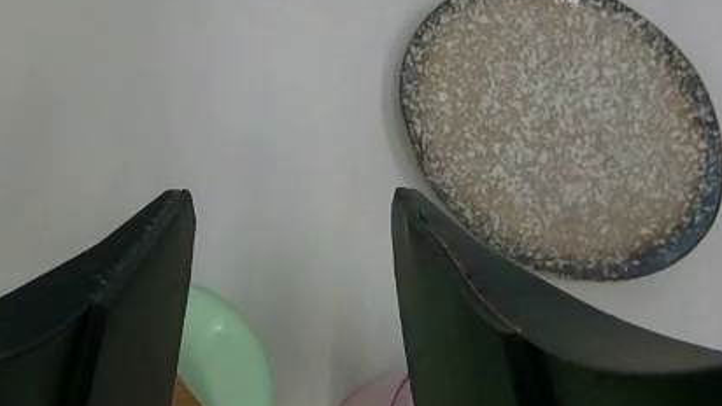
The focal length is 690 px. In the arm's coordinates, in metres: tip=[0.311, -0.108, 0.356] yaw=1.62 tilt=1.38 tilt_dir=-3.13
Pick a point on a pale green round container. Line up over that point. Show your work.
Pale green round container: pixel (225, 364)
Going straight down, the gripper lands at: (224, 349)
Gap right in the image ≈ 0.002 m
Gap up in the image ≈ -0.006 m
Image right, in the arm's axes = (cos(yaw), sin(yaw)) = (cos(1.62), sin(1.62)) = (-0.049, 0.999)
Image up, in the arm's axes = (-sin(yaw), cos(yaw)) = (-0.999, -0.049)
Move = gap right × image right + gap up × image up = 0.002 × (-0.049, 0.999) + (-0.006) × (-0.999, -0.049) = (0.006, 0.002) m
Goal = tip + move = (0.311, -0.108) + (0.006, 0.002) = (0.317, -0.106) m
Distance to move = √(0.006² + 0.002²) = 0.006 m
Lined up already (within 0.02 m)? 0.006 < 0.02, so yes
